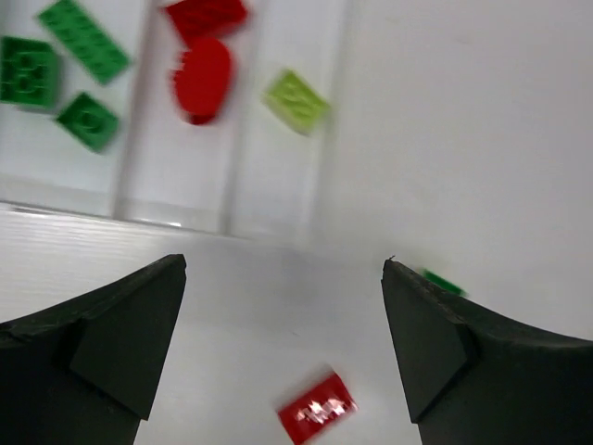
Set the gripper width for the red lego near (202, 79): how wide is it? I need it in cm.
roughly 3.9 centimetres

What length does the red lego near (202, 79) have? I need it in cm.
roughly 6.4 centimetres

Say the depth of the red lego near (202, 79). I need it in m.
roughly 0.275 metres

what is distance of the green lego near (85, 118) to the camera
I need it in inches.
roughly 10.4 inches

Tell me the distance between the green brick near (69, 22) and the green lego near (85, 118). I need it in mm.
roughly 76 millimetres

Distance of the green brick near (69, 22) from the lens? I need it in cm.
roughly 27.1 centimetres

